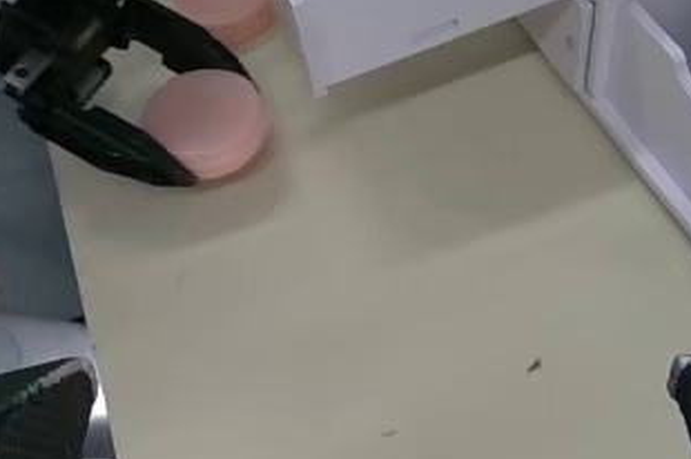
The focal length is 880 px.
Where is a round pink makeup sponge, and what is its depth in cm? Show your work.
Location: (208, 116)
Edge pixels: (177, 155), (245, 79)
Apparent size = √((245 - 177)² + (155 - 79)²) = 102 px
Real size ≈ 4.6 cm
Distance = focal length × real size / apparent size = 880 × 4.6 / 102 = 39.7 cm
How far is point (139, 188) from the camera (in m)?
0.40
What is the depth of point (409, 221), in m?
0.37
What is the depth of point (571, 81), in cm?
37.9
